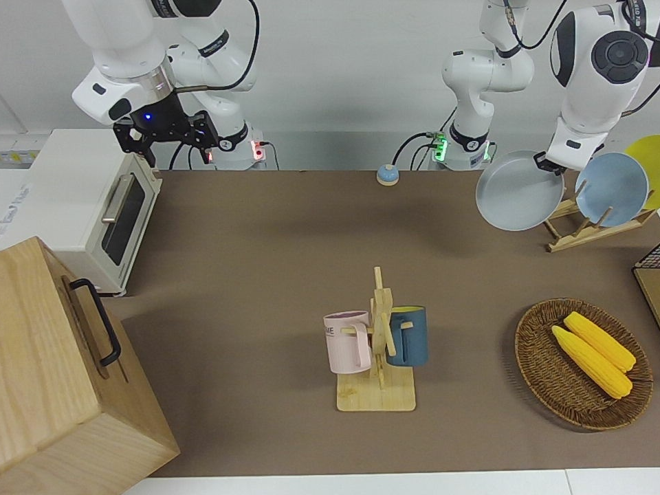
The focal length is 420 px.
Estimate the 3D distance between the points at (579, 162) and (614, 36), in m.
0.191
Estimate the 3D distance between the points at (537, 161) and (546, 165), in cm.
1.9
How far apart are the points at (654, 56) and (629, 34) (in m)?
0.099
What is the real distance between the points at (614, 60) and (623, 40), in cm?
2.9
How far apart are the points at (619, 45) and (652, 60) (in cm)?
11.7
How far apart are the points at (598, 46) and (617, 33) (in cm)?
2.8
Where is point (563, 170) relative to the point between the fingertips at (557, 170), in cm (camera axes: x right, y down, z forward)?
0.0, 0.3, -2.3
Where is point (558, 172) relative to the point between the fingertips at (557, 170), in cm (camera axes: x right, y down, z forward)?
-0.8, 0.8, -2.1
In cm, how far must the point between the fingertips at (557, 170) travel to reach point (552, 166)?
6.8
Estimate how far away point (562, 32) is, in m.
0.633
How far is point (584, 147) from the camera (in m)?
0.682
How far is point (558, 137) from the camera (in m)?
0.695
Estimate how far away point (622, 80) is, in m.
0.560
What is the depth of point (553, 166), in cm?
84.3
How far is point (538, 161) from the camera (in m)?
0.816
